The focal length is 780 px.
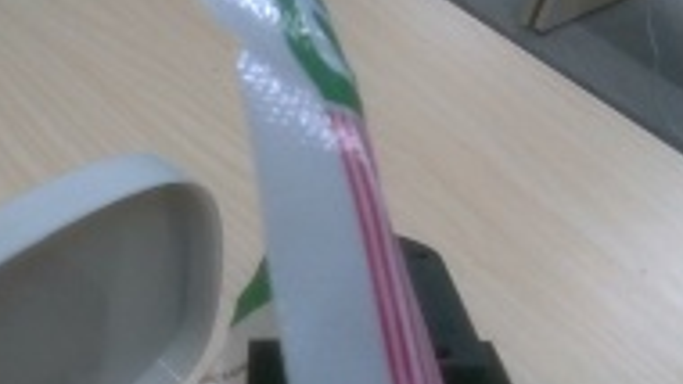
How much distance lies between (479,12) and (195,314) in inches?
78.39

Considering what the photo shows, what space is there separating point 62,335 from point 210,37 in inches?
14.35

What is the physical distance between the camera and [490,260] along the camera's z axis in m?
0.402

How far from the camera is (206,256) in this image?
0.568 feet

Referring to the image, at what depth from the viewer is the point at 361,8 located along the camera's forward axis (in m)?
0.553

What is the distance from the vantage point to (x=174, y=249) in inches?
6.57

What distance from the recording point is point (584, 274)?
16.09 inches

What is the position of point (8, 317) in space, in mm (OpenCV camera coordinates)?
(-59, 22, 133)

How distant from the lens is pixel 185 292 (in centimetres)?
18.3

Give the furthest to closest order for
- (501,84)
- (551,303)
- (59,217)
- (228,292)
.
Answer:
1. (501,84)
2. (551,303)
3. (228,292)
4. (59,217)

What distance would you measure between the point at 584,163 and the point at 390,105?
0.120 meters

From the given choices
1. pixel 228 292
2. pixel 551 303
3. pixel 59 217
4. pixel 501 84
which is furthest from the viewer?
pixel 501 84

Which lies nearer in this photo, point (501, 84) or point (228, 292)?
point (228, 292)

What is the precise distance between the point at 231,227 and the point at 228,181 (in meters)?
0.032

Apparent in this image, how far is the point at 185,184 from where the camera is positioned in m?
0.150

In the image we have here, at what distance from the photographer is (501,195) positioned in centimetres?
44.1

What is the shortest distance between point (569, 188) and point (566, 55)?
5.228ft

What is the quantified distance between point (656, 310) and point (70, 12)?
377 mm

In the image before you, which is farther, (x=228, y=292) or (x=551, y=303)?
(x=551, y=303)

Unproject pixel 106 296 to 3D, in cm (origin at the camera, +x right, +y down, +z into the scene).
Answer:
(-4.8, 2.1, 15.6)

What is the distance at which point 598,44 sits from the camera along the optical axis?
2030 mm

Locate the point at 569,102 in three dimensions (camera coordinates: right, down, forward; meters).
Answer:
(0.147, -0.057, 0.522)
